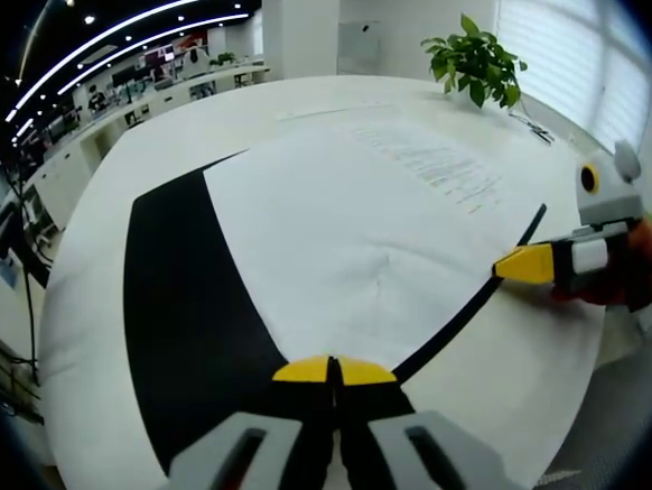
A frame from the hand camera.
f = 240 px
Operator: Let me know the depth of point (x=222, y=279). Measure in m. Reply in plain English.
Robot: Estimated at 0.160m.
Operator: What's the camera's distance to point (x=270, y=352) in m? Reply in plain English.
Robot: Its depth is about 0.126m.
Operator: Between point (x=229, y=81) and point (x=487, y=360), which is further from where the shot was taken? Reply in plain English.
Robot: Point (x=229, y=81) is further.
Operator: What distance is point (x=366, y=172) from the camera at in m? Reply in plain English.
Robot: About 0.244m from the camera.
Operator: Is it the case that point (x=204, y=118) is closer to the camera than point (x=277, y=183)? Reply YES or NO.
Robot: NO.
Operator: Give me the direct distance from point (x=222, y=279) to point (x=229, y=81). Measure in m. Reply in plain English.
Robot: I'd say 5.144m.
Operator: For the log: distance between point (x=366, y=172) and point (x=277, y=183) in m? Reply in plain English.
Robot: 0.096m or so.
